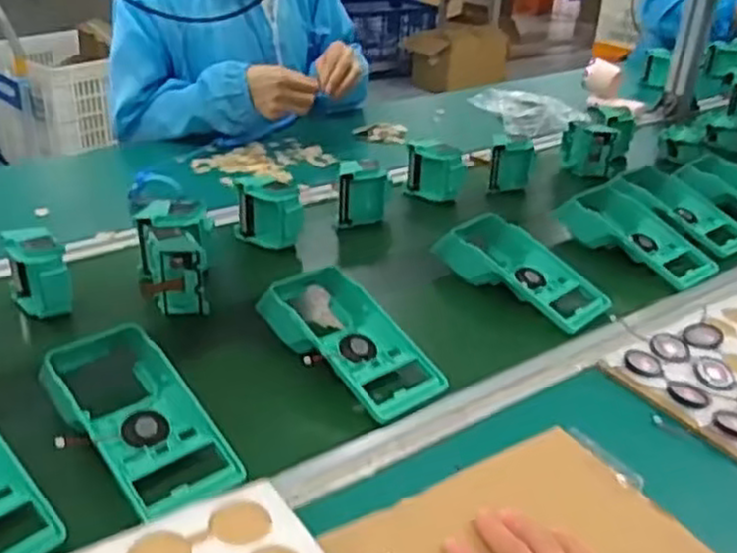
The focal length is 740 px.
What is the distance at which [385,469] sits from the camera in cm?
56.5

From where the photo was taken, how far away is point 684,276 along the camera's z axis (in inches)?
33.54

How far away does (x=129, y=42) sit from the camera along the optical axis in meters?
1.179

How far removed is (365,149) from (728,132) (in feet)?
2.196

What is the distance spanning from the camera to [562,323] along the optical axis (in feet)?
2.499

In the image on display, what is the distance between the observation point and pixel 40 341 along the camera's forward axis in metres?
0.765

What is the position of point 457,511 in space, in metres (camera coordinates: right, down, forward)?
(0.062, 0.164, 0.518)

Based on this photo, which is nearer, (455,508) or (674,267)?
(455,508)

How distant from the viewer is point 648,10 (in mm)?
2196

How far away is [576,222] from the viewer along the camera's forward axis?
0.939 meters

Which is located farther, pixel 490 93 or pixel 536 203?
pixel 490 93

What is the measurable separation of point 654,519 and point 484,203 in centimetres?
63.8

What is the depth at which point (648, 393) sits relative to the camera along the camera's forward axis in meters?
0.649

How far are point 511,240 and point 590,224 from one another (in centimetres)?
12.5

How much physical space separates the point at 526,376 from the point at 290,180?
544 millimetres

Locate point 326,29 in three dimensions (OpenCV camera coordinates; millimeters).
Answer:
(-79, -463, 1385)

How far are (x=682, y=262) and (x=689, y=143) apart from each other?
0.465m

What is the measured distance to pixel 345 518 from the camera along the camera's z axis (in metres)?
0.519

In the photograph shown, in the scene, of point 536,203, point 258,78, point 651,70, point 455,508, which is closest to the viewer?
point 455,508

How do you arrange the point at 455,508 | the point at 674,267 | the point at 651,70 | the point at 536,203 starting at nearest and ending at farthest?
the point at 455,508 → the point at 674,267 → the point at 536,203 → the point at 651,70

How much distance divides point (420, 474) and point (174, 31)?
919 millimetres

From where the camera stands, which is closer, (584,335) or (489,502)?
(489,502)

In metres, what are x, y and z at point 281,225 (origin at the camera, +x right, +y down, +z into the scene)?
(-0.103, -0.060, 0.875)
